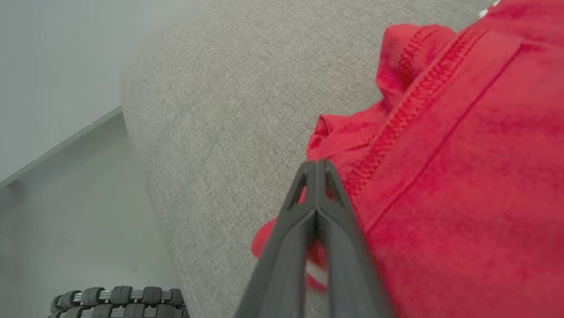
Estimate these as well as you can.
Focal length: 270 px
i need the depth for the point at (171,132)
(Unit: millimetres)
Close to 213 millimetres.

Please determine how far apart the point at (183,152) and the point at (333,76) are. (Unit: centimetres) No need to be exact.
About 12 centimetres apart.

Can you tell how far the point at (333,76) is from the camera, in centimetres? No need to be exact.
Estimated at 17 centimetres.

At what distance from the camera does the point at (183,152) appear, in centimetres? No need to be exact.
20 centimetres or so.

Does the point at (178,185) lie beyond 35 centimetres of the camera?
no

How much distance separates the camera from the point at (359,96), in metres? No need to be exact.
It's about 0.16 metres away.

